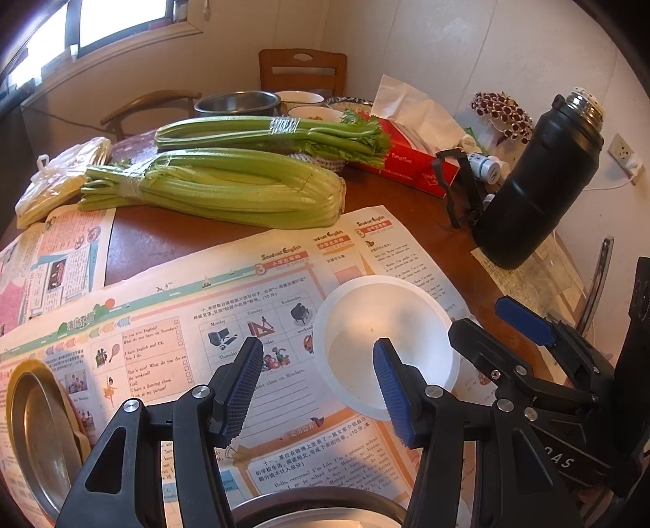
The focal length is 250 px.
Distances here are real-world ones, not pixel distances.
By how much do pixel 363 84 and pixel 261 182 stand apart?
3.256 ft

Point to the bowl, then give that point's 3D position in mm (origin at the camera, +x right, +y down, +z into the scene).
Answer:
[379,311], at (49, 28, 206)

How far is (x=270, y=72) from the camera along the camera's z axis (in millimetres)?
752

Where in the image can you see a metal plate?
(41, 426)

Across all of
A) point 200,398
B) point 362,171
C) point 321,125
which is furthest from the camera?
point 362,171

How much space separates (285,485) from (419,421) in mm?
135

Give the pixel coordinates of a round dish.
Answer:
(320, 509)

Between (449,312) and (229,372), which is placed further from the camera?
(449,312)

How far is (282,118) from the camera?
11.13 inches

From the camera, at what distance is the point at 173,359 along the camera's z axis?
0.566ft

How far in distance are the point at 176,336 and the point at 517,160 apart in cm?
83.0

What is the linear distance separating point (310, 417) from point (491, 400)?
18.7 centimetres

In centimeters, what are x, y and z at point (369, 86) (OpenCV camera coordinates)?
(20.9, -82.1, 82.7)

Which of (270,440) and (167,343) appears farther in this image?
(167,343)

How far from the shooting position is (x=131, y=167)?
0.771ft

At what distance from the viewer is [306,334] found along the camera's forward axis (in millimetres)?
208

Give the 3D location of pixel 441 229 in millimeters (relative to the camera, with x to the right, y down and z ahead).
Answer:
(172, -70, 325)

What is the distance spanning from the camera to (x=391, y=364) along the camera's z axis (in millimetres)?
96

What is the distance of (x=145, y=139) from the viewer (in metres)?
0.38

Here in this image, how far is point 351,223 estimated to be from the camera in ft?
0.98
